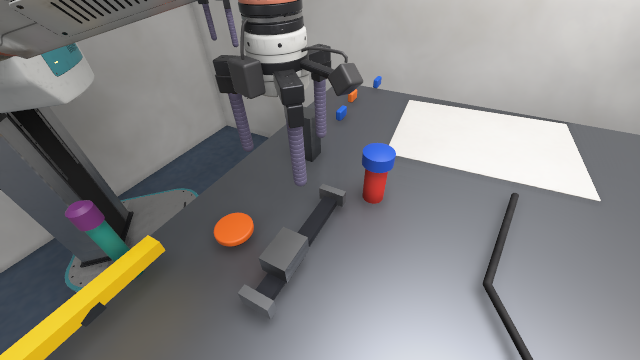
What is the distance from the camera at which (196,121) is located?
2.111 metres

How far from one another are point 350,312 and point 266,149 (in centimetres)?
50.4

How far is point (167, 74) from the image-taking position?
1796 mm

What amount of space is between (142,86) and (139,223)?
95.6 cm

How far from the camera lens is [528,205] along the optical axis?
0.587m

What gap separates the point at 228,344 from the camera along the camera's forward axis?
0.397 m

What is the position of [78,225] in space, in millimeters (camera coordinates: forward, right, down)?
(378, -343, 65)

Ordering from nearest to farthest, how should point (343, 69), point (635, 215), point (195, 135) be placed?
1. point (343, 69)
2. point (635, 215)
3. point (195, 135)

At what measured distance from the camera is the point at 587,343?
0.386 metres

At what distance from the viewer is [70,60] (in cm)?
74.3

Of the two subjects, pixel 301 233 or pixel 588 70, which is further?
pixel 588 70

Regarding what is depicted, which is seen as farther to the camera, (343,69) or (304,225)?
(304,225)

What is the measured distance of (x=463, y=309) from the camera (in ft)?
1.398

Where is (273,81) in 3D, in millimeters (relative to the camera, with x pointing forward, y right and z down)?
(286, -50, -106)

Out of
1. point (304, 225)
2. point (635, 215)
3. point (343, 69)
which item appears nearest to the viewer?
point (343, 69)

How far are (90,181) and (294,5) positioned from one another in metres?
1.172

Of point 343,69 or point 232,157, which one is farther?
point 232,157

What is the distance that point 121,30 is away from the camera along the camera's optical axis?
1493mm

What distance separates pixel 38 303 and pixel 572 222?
199.6 cm

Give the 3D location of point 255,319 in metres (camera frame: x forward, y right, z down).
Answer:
(0.423, -0.102, 0.221)

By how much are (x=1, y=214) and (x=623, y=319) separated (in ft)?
7.178

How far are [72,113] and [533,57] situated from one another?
2.233 meters

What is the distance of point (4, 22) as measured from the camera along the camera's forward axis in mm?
222
